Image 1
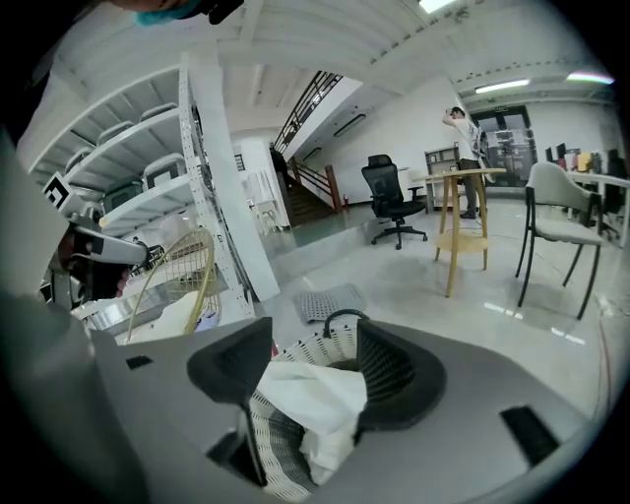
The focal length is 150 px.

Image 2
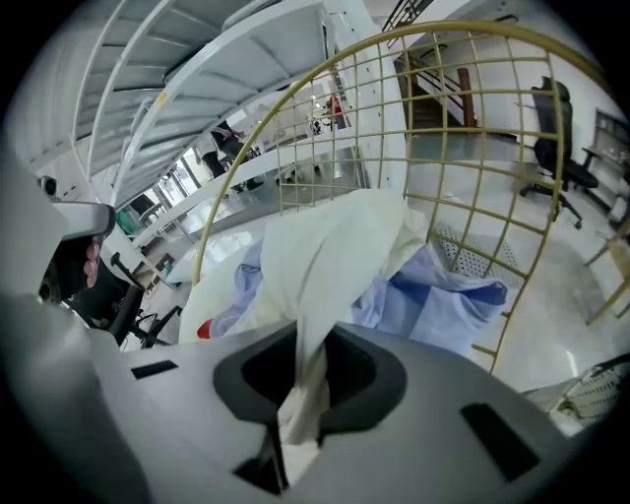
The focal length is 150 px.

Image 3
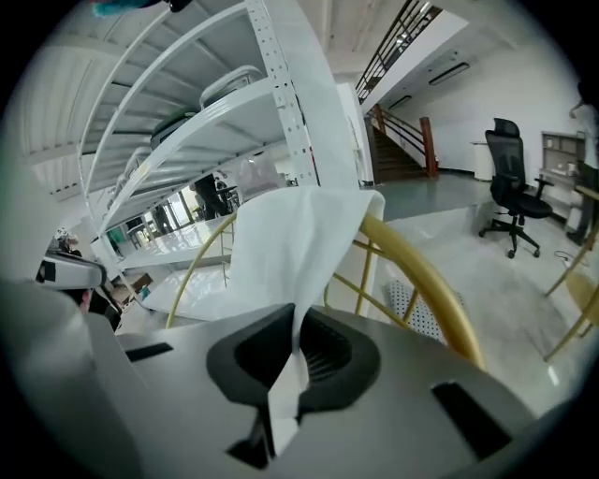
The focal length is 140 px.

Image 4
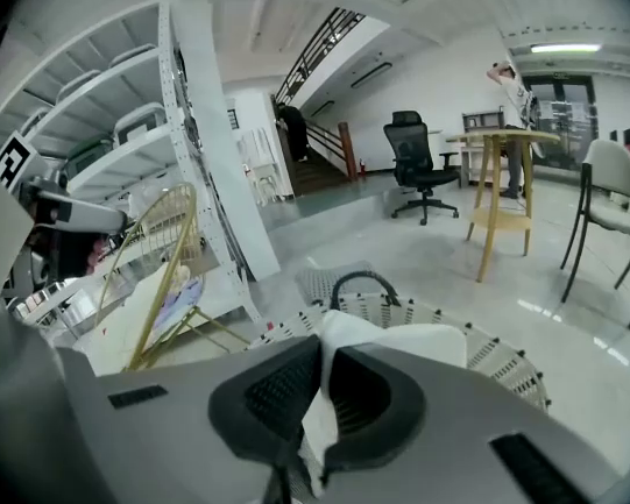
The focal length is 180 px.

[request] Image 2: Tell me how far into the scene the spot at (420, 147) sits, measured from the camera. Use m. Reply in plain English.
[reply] Along the camera's viewing axis, the spot at (420, 147) is 1.21 m out.
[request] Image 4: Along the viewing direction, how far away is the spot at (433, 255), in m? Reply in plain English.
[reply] The scene depth at the spot at (433, 255) is 1.02 m.
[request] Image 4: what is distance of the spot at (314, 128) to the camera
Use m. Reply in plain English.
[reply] Relative to the camera, the spot at (314, 128) sits at a depth of 4.67 m.
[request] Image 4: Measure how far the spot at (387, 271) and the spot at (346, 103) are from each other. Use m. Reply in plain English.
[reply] Straight-line distance, the spot at (387, 271) to the spot at (346, 103): 5.48 m.
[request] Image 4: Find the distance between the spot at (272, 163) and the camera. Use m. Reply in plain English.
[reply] From where the picture was taken, the spot at (272, 163) is about 3.18 m away.
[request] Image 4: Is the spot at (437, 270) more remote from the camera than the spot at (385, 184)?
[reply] No.
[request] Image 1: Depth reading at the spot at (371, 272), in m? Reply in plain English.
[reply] The picture puts the spot at (371, 272) at a depth of 1.28 m.
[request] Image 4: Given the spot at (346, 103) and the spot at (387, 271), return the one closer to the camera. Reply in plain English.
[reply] For the spot at (346, 103) versus the spot at (387, 271), closer to the camera is the spot at (387, 271).
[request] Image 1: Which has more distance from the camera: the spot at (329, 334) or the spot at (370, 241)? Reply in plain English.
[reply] Ranking the spot at (370, 241) and the spot at (329, 334) by depth, the farther comes out as the spot at (370, 241).
